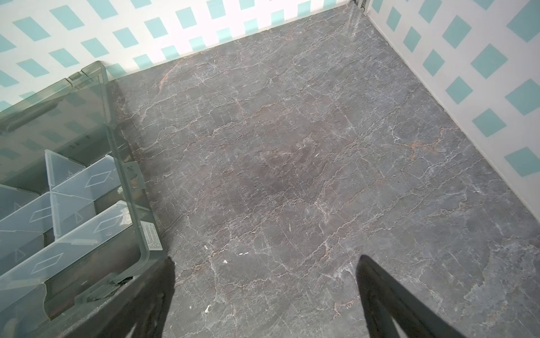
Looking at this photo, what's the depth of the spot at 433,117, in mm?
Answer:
268
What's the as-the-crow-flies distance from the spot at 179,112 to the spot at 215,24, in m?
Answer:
0.199
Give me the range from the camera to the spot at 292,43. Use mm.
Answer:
357
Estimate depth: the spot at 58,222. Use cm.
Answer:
20.7
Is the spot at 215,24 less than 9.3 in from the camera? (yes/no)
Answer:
No
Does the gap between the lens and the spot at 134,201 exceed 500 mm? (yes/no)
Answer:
No
